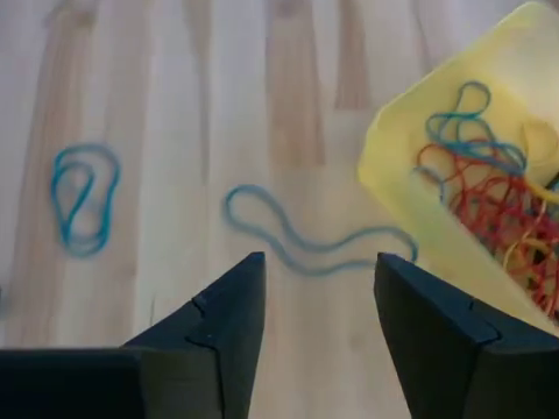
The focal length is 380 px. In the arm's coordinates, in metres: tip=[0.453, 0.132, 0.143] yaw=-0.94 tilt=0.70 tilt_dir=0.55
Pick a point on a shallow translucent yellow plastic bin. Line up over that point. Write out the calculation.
Shallow translucent yellow plastic bin: pixel (556, 83)
Going straight down, the gripper lands at: (291, 310)
Error right in the picture: about 0.213 m
Error up in the picture: about 0.178 m
Picture right, in the arm's axes = (cos(yaw), sin(yaw)) = (cos(-0.94), sin(-0.94)) = (0.590, -0.808)
Picture up, in the arm's axes = (-sin(yaw), cos(yaw)) = (0.808, 0.590)
Move = error right * picture right + error up * picture up = 0.213 * (0.590, -0.808) + 0.178 * (0.808, 0.590) = (0.269, -0.067) m
New position = tip + move = (0.453, 0.132) + (0.269, -0.067) = (0.722, 0.065) m
Distance to move = sqrt(0.269^2 + (-0.067)^2) = 0.277 m
Lined up already (within 0.02 m)? 0.277 >= 0.02, so no
